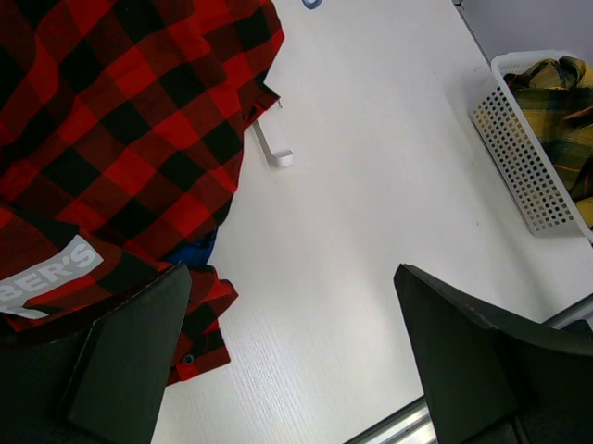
1. What depth does the camera see the red-and-black plaid flannel shirt @ (x=121, y=111) at (metres)?
~0.391 metres
2. The basket @ (x=523, y=157): less than 1 metre from camera?
yes
3. Range to pixel (x=208, y=50) (metres)?
~0.395 metres
4. What is the direct line distance between the red-and-black plaid flannel shirt @ (x=121, y=111) and the basket @ (x=523, y=157) (metres)?
~0.605 metres
5. Give the depth of pixel (x=65, y=207) relative to the camera. Use metres.
~0.371 metres
6. For pixel (x=505, y=351) and pixel (x=195, y=188), which is farther from the camera?
pixel (x=195, y=188)
7. How far is pixel (x=523, y=233) from where the picture was taken (metres)?
~0.637 metres
